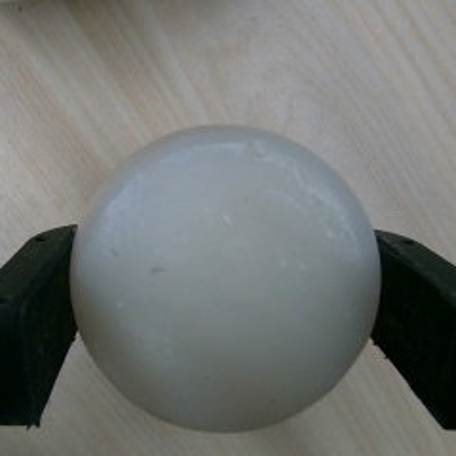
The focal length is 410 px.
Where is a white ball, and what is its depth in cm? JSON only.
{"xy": [225, 268], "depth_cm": 7.6}
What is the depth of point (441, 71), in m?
0.15
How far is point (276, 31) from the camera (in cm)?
14.3
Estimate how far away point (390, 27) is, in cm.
14.6
